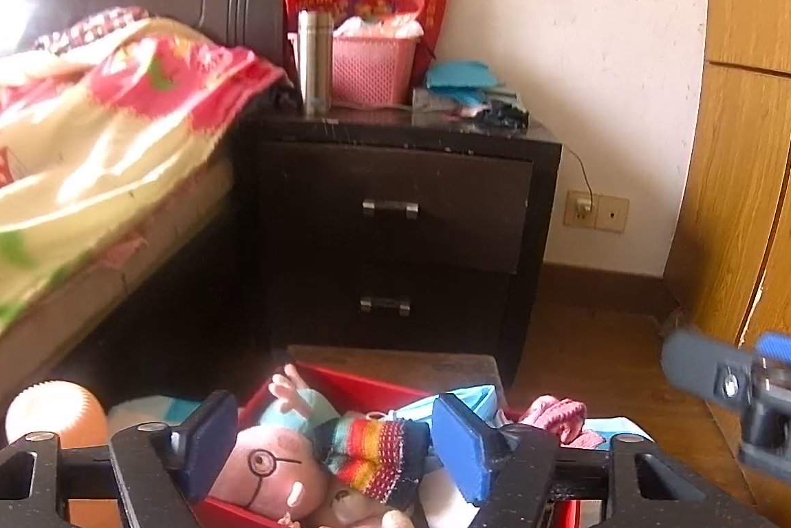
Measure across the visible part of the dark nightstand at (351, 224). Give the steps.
Real span ~ 51.5 cm
Edges: (246, 207), (542, 255)
Span in pixels = sqrt((542 - 246)**2 + (255 - 207)**2) = 300 px
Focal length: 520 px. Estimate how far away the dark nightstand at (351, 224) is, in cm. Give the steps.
Depth = focal length * real span / span in pixels = 520 * 51.5 / 300 = 89.3 cm
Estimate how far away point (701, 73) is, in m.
0.927
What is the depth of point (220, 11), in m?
0.986
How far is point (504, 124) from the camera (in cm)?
82.8
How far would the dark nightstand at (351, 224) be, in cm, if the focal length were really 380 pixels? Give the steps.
Depth = focal length * real span / span in pixels = 380 * 51.5 / 300 = 65.2 cm
